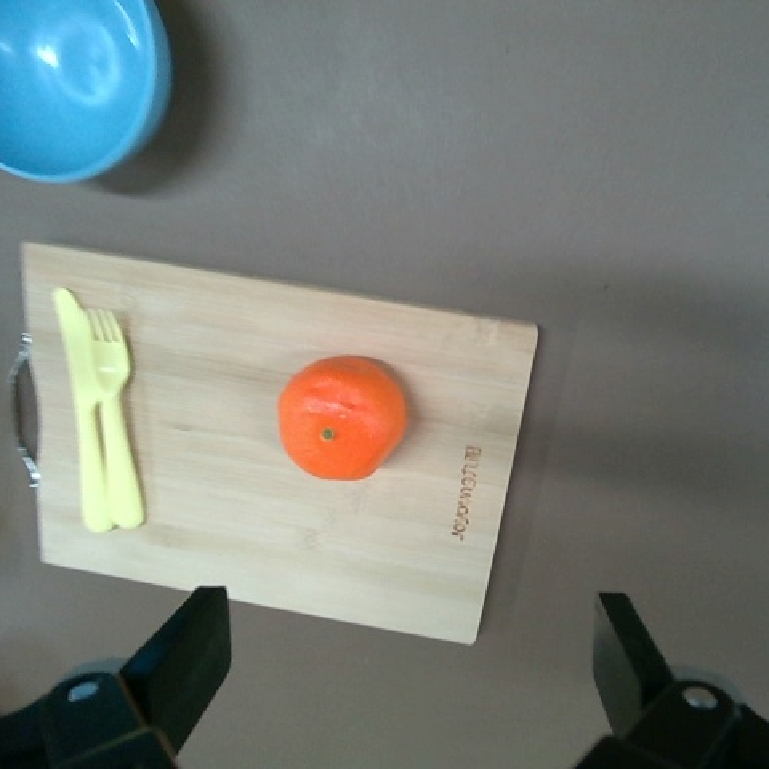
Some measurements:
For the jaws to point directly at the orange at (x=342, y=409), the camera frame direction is up.
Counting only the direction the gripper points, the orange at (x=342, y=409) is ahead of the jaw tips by 187mm.
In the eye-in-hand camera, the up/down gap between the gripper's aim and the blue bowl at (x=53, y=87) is 220mm up.
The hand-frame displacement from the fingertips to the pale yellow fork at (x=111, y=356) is 212mm left, 64mm up and 244mm forward.
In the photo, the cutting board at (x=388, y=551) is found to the left of the gripper.
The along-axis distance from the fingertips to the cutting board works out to 267mm.
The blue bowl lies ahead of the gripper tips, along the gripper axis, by 211mm.
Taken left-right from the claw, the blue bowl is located 220mm left.
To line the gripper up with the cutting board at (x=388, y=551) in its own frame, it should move 35mm left and 74mm down.
